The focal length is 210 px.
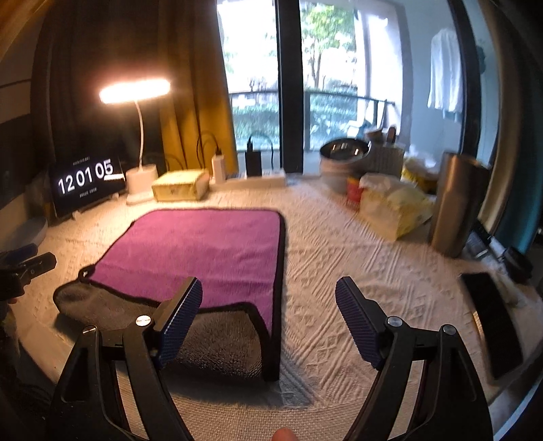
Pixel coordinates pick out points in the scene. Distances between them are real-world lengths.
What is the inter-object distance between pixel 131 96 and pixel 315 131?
2.140 m

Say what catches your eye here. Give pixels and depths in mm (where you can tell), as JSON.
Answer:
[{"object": "metal bowl", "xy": [344, 151], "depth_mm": 436}, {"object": "steel tumbler", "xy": [457, 203]}, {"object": "dark phone", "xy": [491, 322]}]

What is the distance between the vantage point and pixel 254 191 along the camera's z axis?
48.7 cm

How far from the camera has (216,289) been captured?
22.2 centimetres

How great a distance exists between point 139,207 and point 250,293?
0.379 meters

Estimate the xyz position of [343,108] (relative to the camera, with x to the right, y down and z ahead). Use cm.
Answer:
(81.9, -123.1, 193.6)

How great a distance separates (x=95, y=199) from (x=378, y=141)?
2.496ft

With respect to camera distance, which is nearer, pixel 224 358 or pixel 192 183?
pixel 224 358

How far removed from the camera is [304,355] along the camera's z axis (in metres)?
0.153

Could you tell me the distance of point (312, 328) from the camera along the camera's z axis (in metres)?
0.178

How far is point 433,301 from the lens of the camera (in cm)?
17.5

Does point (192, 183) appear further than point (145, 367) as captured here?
Yes

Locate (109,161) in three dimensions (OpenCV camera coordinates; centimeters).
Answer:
(-47.6, -18.0, 47.1)

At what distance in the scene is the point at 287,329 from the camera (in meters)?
0.180

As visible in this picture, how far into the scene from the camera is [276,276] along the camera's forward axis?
23.9 cm

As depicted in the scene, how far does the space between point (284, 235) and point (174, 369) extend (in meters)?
0.235

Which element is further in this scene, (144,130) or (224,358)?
(144,130)

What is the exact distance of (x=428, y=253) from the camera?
24.6cm
